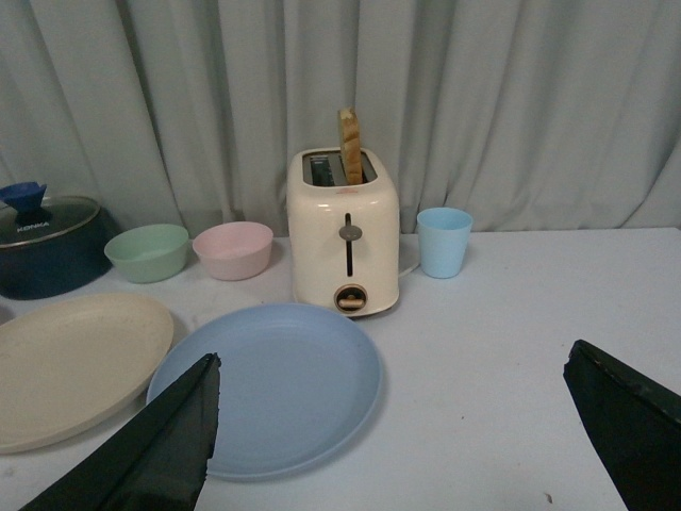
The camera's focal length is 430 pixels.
For this image, determine the depth of the point at (284, 184). Use a full sentence.

The point at (284, 184) is at a depth of 65.8 centimeters.

State how much farther from the camera the point at (59, 109) is than the point at (335, 365). Use a full sentence.

The distance from the camera to the point at (59, 109) exceeds that to the point at (335, 365) by 13.4 centimeters.

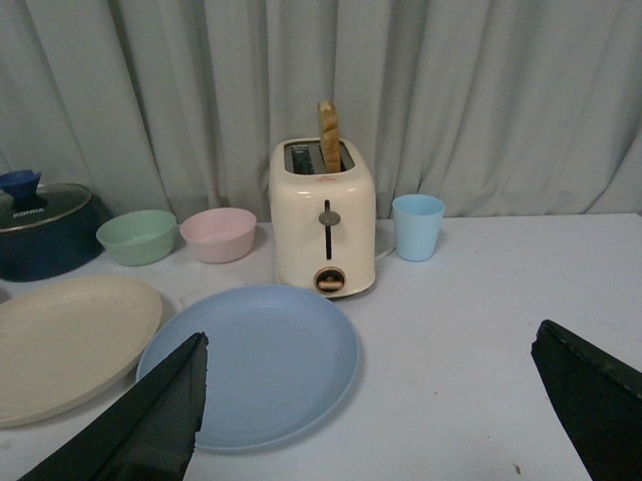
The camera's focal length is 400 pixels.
For this image, determine the depth of the point at (316, 149). Use a full sentence.

The point at (316, 149) is at a depth of 57.3 centimeters.

State how much farther from the camera the point at (612, 126) is than the point at (486, 37). Use a full sentence.

The distance from the camera to the point at (612, 126) exceeds that to the point at (486, 37) by 8.2 centimeters.

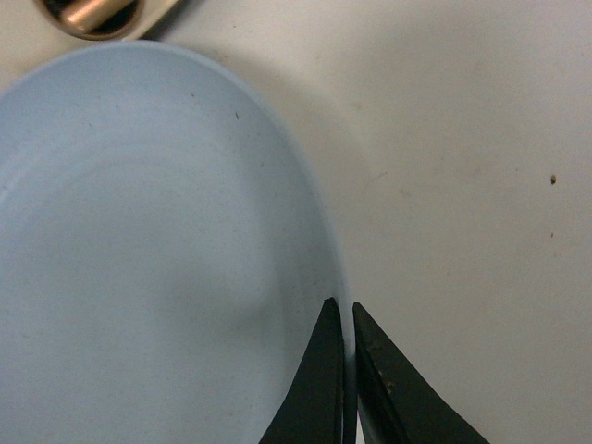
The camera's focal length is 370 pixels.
For this image, determine the depth of the point at (270, 211). Use a full sentence.

The point at (270, 211) is at a depth of 12.8 centimeters.

State how much farther from the camera the point at (214, 34) is than the point at (462, 303). Use a full sentence.

The distance from the camera to the point at (214, 34) exceeds that to the point at (462, 303) by 4.4 centimeters.

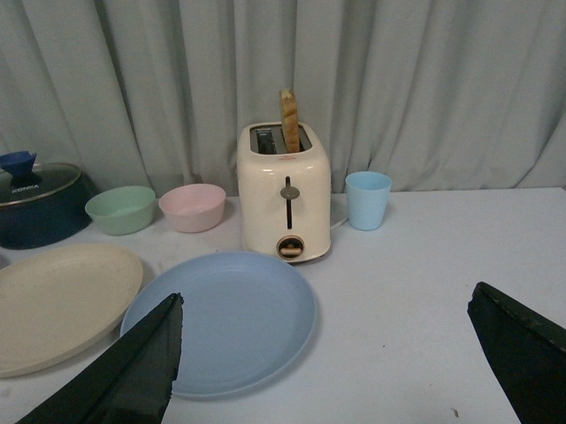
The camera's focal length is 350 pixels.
For this image, determine the depth of the point at (169, 38). Use a full sentence.

The point at (169, 38) is at a depth of 54.4 centimeters.

State how much farther from the camera the point at (93, 230) is than the point at (385, 347). Use a full sentence.

The distance from the camera to the point at (93, 230) exceeds that to the point at (385, 347) by 22.8 centimeters.

